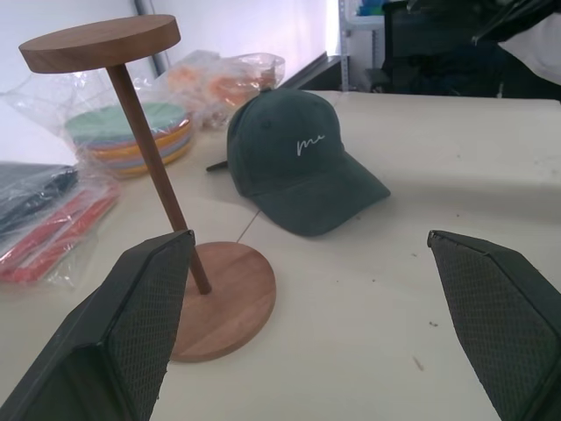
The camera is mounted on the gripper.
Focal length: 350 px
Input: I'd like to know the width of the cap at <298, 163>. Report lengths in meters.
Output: 0.161 meters
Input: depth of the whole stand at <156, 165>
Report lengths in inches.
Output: 9.9 inches
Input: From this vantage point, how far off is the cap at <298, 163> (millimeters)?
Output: 445 millimeters
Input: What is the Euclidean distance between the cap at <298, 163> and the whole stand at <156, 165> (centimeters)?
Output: 22.5 centimeters
